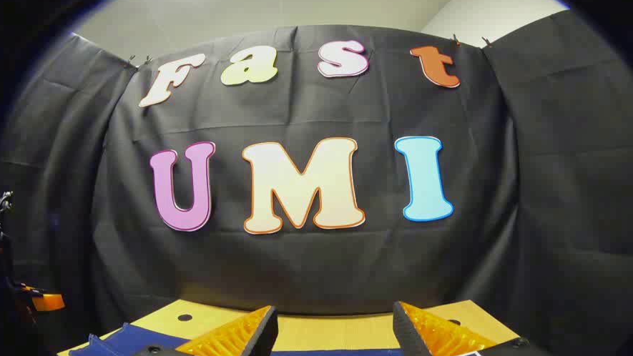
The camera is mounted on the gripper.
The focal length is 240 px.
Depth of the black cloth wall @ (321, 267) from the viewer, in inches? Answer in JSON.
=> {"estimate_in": 22.6}
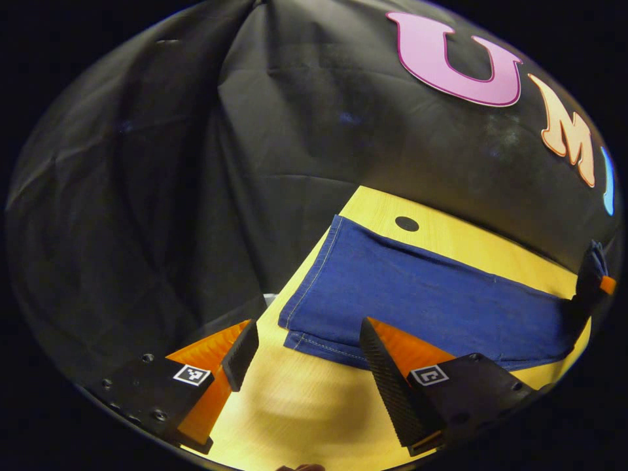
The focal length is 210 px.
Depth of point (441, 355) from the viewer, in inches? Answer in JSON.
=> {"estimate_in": 2.9}
